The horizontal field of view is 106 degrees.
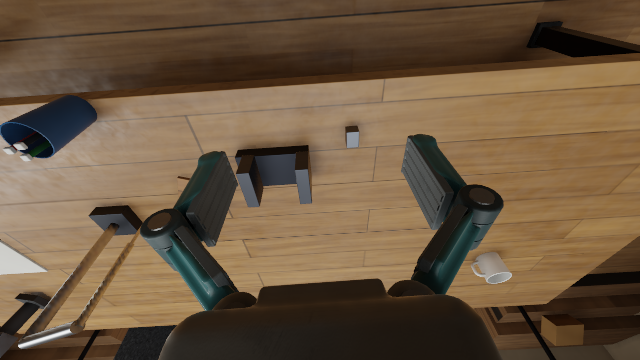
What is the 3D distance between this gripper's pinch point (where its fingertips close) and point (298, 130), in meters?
0.459

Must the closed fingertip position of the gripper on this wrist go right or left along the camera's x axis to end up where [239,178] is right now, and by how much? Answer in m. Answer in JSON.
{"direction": "left", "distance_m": 0.177}

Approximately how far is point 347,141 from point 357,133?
0.099 ft

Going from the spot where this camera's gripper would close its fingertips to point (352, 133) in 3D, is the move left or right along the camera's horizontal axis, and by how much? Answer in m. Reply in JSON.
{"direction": "right", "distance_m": 0.076}

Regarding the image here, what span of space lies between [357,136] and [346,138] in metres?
0.026

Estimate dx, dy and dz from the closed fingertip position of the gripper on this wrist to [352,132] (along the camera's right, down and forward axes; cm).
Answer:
(7.6, -9.8, 41.8)

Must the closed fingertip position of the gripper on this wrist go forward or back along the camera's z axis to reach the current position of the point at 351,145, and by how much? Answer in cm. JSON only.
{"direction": "forward", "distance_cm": 44.1}

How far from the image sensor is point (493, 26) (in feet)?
3.588

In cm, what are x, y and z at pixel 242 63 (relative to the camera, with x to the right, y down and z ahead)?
(-37.4, -56.1, 116.2)

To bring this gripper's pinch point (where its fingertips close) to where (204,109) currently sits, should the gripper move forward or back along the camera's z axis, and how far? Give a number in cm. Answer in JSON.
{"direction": "forward", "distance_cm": 40.1}

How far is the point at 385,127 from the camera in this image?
0.581m

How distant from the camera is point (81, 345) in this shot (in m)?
3.007

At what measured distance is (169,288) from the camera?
1.085 metres

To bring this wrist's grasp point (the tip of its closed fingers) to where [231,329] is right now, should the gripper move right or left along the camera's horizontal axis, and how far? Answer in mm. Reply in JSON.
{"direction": "left", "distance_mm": 17}

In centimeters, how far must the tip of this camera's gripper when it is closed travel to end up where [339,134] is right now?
46.8

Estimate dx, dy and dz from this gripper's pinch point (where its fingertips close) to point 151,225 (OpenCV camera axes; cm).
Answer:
(-6.2, 2.8, -4.5)

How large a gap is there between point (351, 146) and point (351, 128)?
43 mm

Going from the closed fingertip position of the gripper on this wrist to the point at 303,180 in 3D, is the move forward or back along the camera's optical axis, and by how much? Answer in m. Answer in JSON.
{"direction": "forward", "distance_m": 0.409}

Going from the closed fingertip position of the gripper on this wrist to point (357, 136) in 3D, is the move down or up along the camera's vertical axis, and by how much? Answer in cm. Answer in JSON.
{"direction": "up", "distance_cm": 9.0}

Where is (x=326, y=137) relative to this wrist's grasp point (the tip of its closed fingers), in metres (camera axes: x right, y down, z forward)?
(0.017, -0.094, 0.459)
